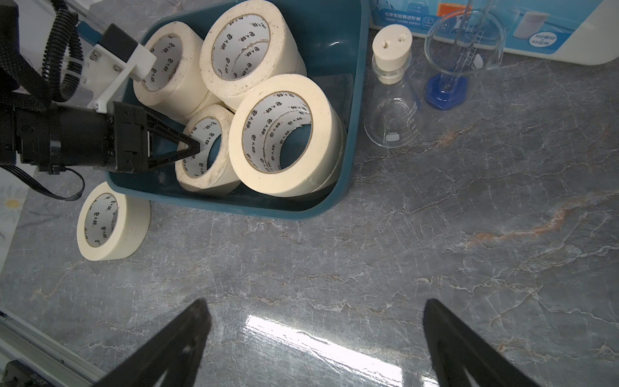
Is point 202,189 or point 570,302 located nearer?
point 570,302

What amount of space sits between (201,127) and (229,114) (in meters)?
0.055

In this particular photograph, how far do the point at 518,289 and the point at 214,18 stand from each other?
0.456m

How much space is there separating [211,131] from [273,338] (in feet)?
0.907

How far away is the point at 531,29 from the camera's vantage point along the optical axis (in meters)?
0.194

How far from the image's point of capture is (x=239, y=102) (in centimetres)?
25.3

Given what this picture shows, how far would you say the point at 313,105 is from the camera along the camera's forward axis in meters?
0.206

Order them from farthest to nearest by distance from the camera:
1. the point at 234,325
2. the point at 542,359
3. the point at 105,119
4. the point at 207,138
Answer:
the point at 207,138 → the point at 234,325 → the point at 105,119 → the point at 542,359

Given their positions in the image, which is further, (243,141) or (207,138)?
(207,138)

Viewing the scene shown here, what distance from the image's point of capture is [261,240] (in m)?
0.288

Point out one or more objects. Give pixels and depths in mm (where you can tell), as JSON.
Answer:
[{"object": "stoppered glass conical flask", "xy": [392, 110]}, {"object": "grey marbled tabletop", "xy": [401, 268], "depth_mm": 228}]

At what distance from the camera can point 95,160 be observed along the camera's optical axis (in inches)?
8.98

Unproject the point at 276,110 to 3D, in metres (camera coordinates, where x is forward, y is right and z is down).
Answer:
(0.250, -0.043, -0.083)

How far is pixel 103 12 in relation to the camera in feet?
1.843

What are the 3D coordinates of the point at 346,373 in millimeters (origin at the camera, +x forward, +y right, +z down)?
(227, 34, 181)

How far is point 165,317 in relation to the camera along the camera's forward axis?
0.319 meters

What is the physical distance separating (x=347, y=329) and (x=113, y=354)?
0.377 m

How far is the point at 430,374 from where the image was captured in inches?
8.02
